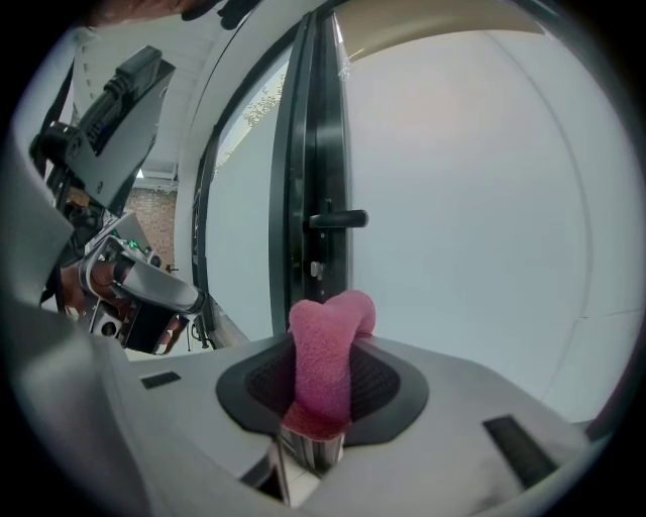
[request] How far into the scene is the pink cloth seen at 326,344, counting from the camera?
Options: 160 mm | 83 mm | 307 mm
[reply] 83 mm
[request] Find the depth of the point at 432,183.
Options: 346 mm | 1096 mm | 194 mm | 616 mm
[reply] 194 mm
[request] The pink cloth seen at 326,344 from the point at 235,259, distance?
Options: 861 mm | 582 mm | 394 mm
[reply] 861 mm
[request] Out of the point at 353,214 and the point at 220,178, which is closer in?
Options: the point at 220,178 | the point at 353,214
[reply] the point at 353,214
[request] What is the distance between the camera and the point at 235,259?
Options: 789 mm | 475 mm
[reply] 789 mm
[request] How far does the camera sit from the point at 289,140?
Options: 310 mm | 209 mm
[reply] 310 mm
[request] Find which of the point at 348,152 and the point at 217,204 lies farther from the camera.
Options: the point at 217,204 | the point at 348,152
[reply] the point at 217,204
